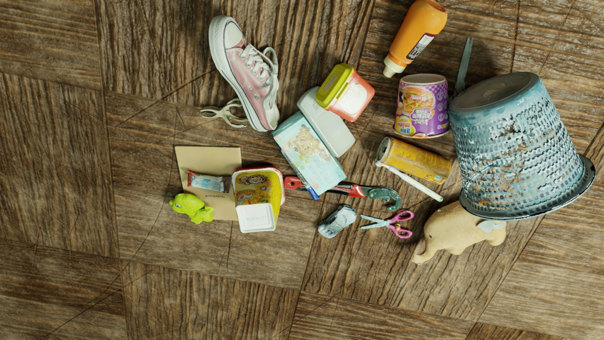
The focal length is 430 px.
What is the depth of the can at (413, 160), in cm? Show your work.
Opposite edges: (378, 146), (449, 173)
Real size ≈ 15.6 cm
Size in pixels = √((449 − 378)² + (173 − 146)²) = 76 px
Distance = focal length × real size ÷ size in pixels = 430 × 15.6 ÷ 76 = 88.3 cm
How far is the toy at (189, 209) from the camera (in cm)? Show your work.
Opposite edges: (175, 196), (212, 220)
Real size ≈ 10.4 cm
Size in pixels = √((212 − 175)² + (220 − 196)²) = 44 px
Distance = focal length × real size ÷ size in pixels = 430 × 10.4 ÷ 44 = 101.6 cm
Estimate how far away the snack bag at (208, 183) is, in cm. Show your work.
Opposite edges: (187, 177), (230, 183)
Real size ≈ 9.9 cm
Size in pixels = √((230 − 187)² + (183 − 177)²) = 43 px
Distance = focal length × real size ÷ size in pixels = 430 × 9.9 ÷ 43 = 99.0 cm
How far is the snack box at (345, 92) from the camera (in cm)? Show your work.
Opposite edges: (354, 69), (325, 109)
Real size ≈ 9.4 cm
Size in pixels = √((354 − 325)² + (109 − 69)²) = 49 px
Distance = focal length × real size ÷ size in pixels = 430 × 9.4 ÷ 49 = 82.5 cm
